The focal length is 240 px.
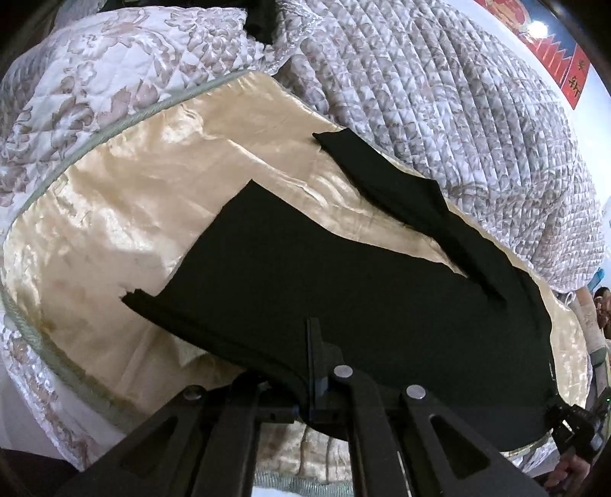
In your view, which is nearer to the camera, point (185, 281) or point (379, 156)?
point (185, 281)

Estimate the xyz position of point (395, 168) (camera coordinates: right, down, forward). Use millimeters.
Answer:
(148, -148, 328)

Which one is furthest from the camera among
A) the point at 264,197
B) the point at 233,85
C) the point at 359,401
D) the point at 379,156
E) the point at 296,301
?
the point at 379,156

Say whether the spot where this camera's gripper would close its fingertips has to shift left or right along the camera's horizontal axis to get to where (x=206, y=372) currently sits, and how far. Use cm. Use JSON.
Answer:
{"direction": "left", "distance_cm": 4.7}

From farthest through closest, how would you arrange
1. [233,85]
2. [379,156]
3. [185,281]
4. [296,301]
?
[379,156] → [233,85] → [296,301] → [185,281]

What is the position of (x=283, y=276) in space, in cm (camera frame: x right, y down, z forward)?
(-1.2, 0.9, 15.1)

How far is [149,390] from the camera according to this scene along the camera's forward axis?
81mm

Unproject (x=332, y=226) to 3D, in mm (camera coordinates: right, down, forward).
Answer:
(29, -33, 216)

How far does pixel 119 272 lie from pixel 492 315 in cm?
36.3

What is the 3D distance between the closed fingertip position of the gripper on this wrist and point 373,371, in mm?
62

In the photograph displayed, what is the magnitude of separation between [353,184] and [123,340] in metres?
0.278

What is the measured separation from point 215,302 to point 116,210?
0.096 m

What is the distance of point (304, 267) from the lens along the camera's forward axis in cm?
16.3

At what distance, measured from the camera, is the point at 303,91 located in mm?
368

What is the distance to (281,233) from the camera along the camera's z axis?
17.2 centimetres

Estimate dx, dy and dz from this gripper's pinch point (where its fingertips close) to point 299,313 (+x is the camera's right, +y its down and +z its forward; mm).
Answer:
(-1, -4, 10)

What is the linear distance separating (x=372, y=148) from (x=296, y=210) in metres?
0.234

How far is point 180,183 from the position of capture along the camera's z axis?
0.513 ft

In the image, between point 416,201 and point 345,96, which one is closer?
point 416,201

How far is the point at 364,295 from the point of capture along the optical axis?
17.2cm

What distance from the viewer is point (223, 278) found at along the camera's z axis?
0.132 m

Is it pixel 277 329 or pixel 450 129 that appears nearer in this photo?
pixel 277 329

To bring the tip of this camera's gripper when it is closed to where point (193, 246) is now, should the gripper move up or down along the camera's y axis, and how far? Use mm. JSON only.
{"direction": "up", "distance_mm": 45}

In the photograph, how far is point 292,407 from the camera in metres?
0.068

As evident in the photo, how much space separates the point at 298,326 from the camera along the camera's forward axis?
0.135 metres

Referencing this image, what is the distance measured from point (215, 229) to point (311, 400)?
4.77 inches

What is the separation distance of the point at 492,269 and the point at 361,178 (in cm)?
23.7
